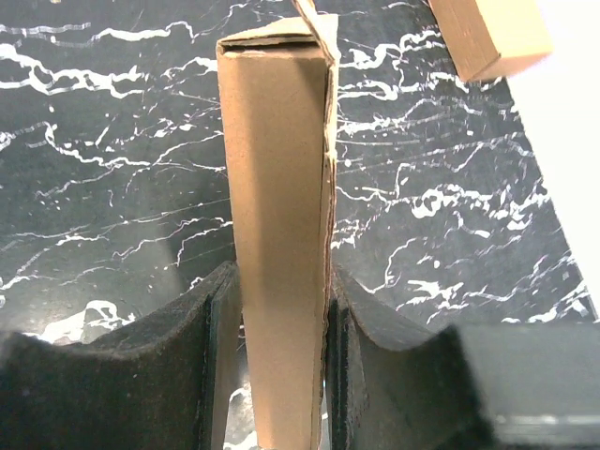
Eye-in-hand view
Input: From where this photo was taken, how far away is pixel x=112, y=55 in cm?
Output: 31.0
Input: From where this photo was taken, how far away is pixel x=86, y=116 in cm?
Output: 29.4
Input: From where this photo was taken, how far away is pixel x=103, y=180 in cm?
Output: 29.0
